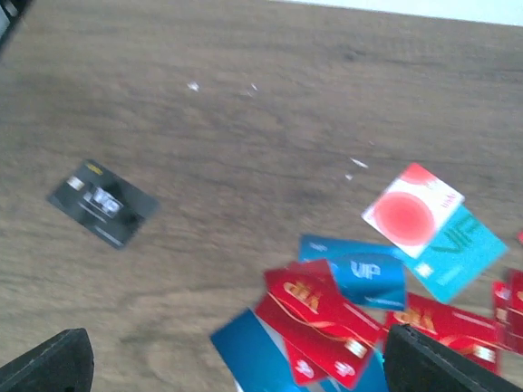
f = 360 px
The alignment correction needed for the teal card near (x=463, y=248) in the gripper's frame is 0.192 m to the right and 0.076 m down.
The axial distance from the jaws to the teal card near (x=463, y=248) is 0.189 m.
